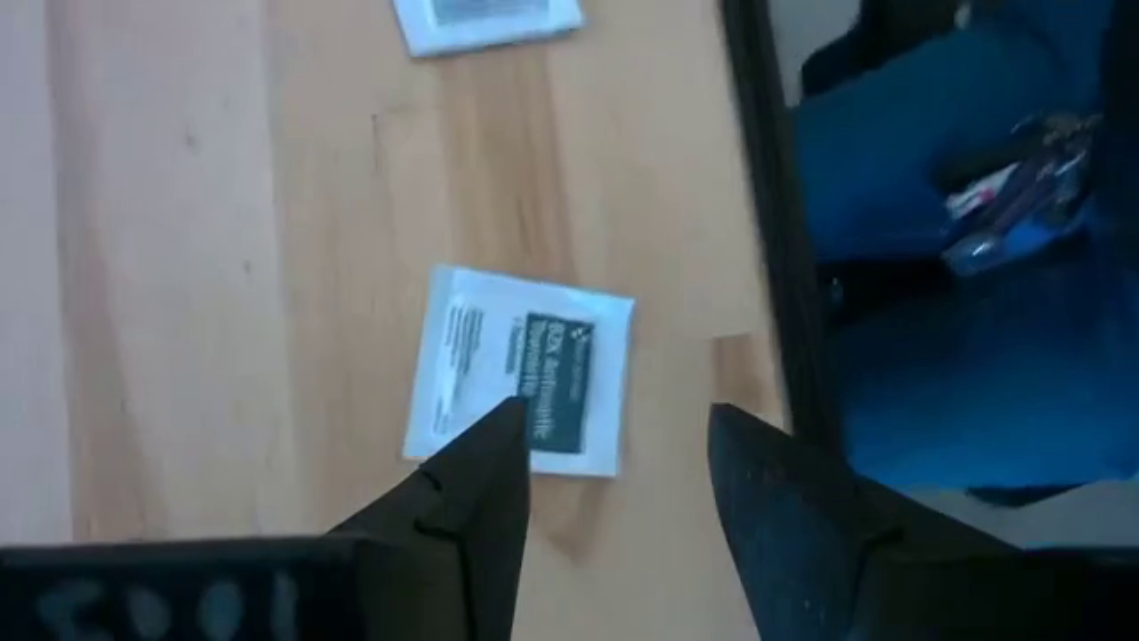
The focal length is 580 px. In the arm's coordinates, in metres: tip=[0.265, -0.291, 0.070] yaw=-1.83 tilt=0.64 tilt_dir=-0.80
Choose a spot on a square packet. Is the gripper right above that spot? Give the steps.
Square packet: at (520, 367)
Where the gripper would land: (544, 430)
Gap right in the image ~ -0.007 m
Gap up in the image ~ 0.017 m
Image right, in the arm's axes = (cos(yaw), sin(yaw)) = (cos(-1.83), sin(-1.83)) = (-0.256, -0.967)
Image up, in the arm's axes = (-sin(yaw), cos(yaw)) = (0.967, -0.256)
Move = gap right * image right + gap up * image up = -0.007 * (-0.256, -0.967) + 0.017 * (0.967, -0.256) = (0.018, 0.002) m
Target = tip + move = (0.265, -0.291) + (0.018, 0.002) = (0.283, -0.289) m
Length of the move = sqrt(0.018**2 + 0.002**2) = 0.018 m
Lined up (within 0.02 m)? 0.018 < 0.02, so yes
